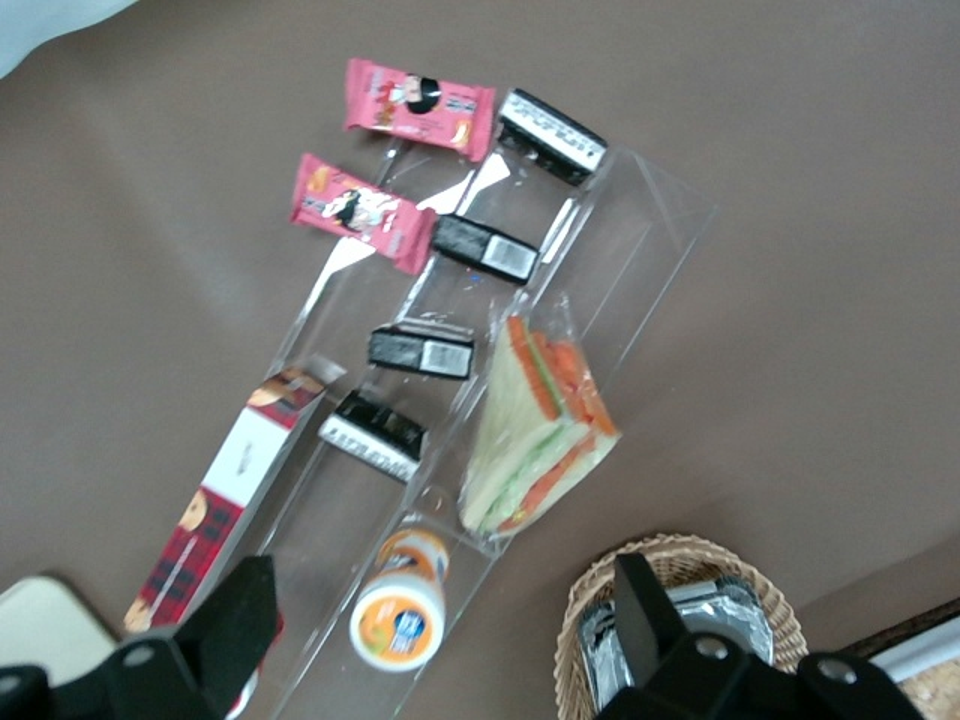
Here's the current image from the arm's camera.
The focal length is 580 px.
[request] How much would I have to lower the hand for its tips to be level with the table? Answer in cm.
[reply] ~39.9 centimetres.
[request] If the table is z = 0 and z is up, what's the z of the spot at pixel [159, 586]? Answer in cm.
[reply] ~11.1 centimetres.
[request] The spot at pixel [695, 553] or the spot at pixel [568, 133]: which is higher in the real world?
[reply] The spot at pixel [568, 133].
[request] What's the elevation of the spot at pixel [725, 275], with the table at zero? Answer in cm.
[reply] ~0.0 centimetres.
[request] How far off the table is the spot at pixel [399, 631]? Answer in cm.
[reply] ~23.2 centimetres.
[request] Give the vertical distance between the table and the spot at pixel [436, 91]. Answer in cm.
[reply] ~6.7 centimetres.
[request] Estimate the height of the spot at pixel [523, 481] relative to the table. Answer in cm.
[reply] ~21.9 centimetres.
